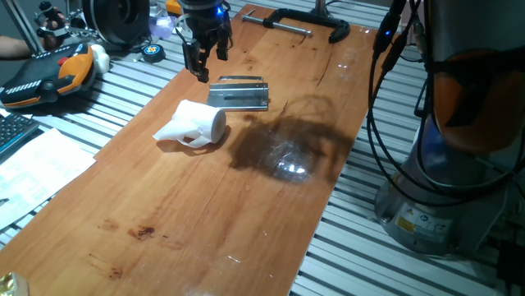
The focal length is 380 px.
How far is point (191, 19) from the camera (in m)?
0.717
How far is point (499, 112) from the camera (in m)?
0.472
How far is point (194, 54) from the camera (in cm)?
73.5
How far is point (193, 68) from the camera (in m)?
0.759
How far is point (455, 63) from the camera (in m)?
0.479
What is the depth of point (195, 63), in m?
0.747
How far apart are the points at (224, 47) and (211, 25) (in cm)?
11.5
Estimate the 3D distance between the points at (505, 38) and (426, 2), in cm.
10.7
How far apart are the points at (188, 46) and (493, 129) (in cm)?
53.1
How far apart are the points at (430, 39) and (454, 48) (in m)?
0.041
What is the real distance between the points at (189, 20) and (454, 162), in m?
0.524
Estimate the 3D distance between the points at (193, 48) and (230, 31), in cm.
13.8
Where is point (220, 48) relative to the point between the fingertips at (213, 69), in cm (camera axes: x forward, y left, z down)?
0.7, -1.4, -4.7
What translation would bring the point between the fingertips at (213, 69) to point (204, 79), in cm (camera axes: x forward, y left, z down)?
-3.9, 1.4, 2.9
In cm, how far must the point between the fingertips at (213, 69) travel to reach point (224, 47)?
5.4
